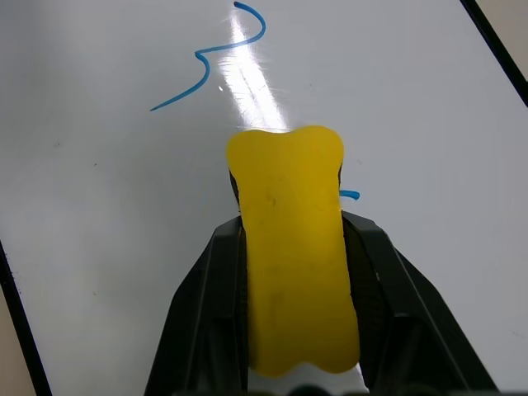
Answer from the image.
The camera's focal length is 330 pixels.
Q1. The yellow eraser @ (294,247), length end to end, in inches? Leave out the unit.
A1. 2.3

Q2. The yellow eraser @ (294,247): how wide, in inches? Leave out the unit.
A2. 1.0

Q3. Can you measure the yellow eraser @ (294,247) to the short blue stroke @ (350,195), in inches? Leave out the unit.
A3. 2.1

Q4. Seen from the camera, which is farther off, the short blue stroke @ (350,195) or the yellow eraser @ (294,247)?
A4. short blue stroke

